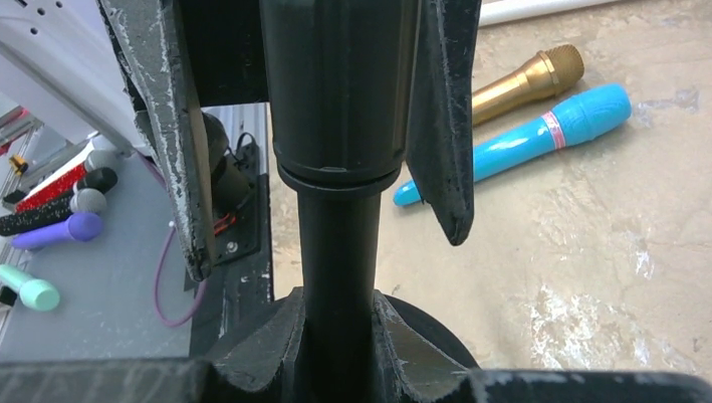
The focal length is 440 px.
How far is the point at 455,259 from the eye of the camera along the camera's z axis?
1.378 feet

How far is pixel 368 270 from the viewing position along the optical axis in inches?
3.84

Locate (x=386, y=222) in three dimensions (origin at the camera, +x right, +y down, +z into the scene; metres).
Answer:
(0.033, 0.024, 0.482)

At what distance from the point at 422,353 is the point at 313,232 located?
0.032 m

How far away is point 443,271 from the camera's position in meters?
0.418

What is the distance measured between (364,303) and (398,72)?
2.19 inches

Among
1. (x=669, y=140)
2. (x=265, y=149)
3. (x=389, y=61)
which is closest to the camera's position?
(x=389, y=61)

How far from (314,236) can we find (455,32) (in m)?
0.066

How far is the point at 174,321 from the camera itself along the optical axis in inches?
20.67

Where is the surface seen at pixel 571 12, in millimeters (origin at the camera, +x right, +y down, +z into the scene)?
(260, -227, 537)

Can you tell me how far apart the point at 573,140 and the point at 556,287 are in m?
0.143

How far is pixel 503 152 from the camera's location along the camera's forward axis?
0.430m

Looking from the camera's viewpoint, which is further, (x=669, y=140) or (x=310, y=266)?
(x=669, y=140)

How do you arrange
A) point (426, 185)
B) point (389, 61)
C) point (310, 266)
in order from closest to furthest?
point (389, 61) → point (310, 266) → point (426, 185)

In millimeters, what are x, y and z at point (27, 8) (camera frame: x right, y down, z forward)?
(-286, -168, 376)

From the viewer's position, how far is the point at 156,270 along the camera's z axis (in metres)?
0.596

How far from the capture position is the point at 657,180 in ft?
1.250

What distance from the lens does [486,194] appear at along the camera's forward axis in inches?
17.55

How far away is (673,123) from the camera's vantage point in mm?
404

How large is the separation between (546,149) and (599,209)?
0.075 meters

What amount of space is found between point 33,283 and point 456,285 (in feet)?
2.067

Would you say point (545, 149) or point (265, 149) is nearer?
point (545, 149)

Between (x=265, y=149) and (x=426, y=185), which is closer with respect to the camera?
(x=426, y=185)
